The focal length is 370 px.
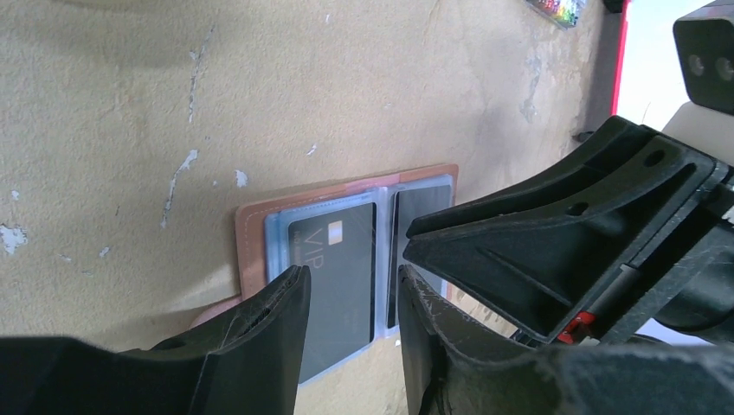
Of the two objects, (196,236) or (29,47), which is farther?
(196,236)

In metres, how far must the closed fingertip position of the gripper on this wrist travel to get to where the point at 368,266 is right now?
0.055

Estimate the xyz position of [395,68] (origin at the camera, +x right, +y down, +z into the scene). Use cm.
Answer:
(1.2, -7.7, 20.1)

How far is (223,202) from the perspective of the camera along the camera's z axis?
14.8cm

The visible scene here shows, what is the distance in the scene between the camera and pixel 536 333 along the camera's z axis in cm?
17.4

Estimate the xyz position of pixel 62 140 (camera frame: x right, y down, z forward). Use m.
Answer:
(-0.092, -0.021, 0.109)

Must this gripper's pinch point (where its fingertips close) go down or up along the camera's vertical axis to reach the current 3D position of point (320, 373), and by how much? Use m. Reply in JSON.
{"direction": "down", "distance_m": 0.061}

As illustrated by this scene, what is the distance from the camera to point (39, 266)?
0.111 meters

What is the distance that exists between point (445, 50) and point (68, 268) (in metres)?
0.215

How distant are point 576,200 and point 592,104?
359 mm

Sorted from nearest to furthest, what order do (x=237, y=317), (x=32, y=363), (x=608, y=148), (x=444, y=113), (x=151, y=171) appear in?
(x=32, y=363), (x=237, y=317), (x=151, y=171), (x=608, y=148), (x=444, y=113)

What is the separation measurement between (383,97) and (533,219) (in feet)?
0.324

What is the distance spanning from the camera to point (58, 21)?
10.4cm

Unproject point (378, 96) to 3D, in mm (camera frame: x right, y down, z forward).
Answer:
(3, -61, 197)

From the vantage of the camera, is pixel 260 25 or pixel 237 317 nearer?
pixel 237 317

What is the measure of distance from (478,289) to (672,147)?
9.9 cm

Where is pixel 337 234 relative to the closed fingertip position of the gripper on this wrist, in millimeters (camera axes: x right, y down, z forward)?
(-10, -13, 34)

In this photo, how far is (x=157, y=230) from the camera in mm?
133

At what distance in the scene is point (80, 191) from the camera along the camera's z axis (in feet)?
0.377

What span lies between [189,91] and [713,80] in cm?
21.1

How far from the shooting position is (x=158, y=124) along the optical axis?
12.6cm

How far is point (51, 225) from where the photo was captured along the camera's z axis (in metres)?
0.111

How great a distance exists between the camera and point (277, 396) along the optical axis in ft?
0.309

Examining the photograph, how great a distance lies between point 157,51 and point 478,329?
0.130m

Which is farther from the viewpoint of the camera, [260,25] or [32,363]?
[260,25]

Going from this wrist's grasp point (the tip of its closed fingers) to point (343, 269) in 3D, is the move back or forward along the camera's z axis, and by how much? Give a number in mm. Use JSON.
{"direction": "forward", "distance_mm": 42}

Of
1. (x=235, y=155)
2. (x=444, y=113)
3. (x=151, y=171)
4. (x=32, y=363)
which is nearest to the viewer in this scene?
(x=32, y=363)
